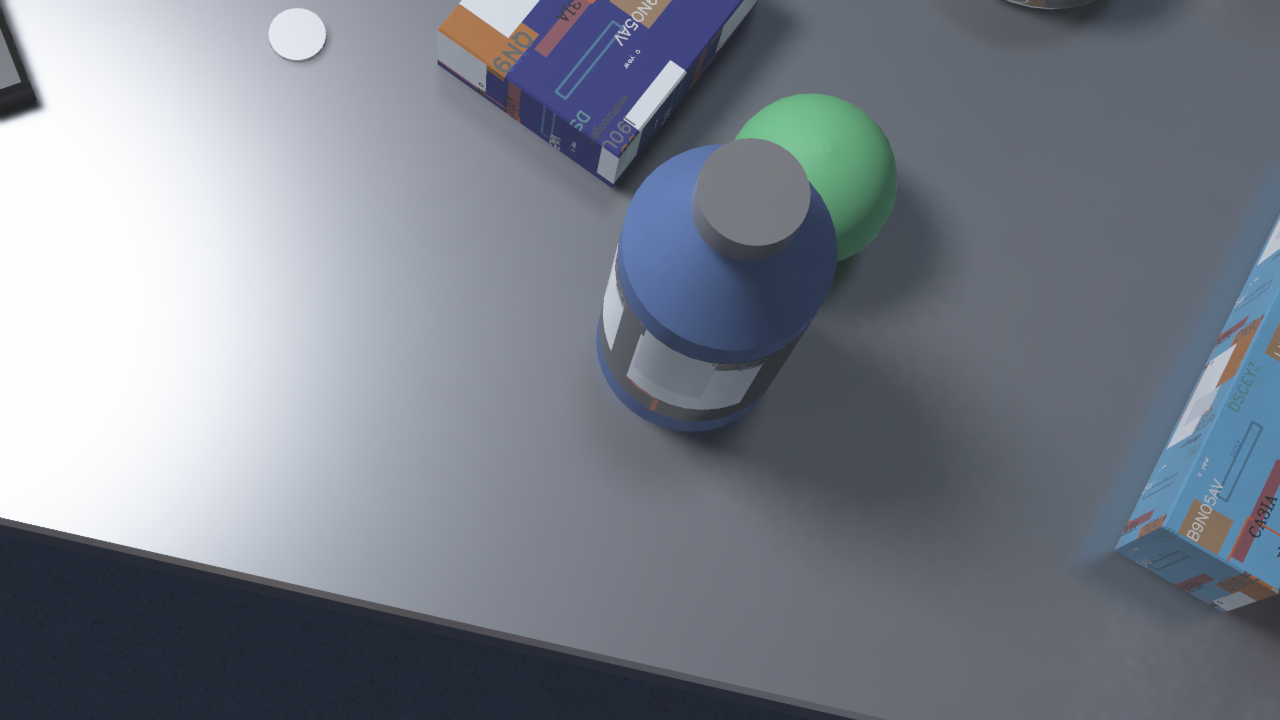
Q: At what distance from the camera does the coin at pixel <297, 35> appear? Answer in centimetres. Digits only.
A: 63.2
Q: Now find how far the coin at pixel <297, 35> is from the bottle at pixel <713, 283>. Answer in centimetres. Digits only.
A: 21.1
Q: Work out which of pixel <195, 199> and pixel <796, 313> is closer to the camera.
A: pixel <796, 313>
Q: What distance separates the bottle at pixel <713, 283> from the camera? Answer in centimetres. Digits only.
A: 50.0
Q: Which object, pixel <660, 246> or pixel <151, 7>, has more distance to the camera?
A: pixel <151, 7>
